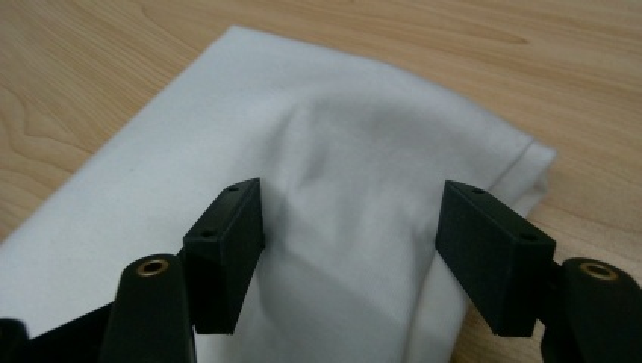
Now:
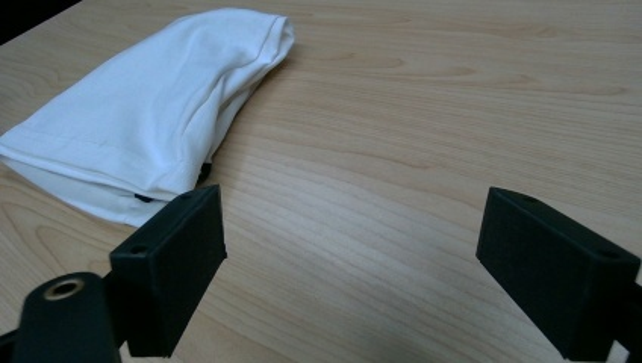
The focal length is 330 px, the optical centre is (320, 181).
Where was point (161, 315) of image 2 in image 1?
on the gripper
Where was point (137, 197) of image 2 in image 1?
out of view
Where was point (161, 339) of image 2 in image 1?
on the gripper
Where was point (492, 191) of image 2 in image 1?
on the gripper
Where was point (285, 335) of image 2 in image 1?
out of view
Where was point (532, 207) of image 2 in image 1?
on the gripper
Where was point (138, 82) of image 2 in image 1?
hidden
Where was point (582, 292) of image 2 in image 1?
on the gripper
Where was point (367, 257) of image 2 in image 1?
out of view
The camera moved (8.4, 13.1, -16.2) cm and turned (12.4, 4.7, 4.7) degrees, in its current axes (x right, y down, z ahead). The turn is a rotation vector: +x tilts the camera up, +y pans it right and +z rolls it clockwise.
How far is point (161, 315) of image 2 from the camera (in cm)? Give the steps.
Match in image 1: it moves with the camera, so can't triangulate
Depth by eye: about 6.6 cm
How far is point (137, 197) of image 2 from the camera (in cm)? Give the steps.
Match in image 1: out of view, so can't triangulate
Depth by eye: about 19.7 cm
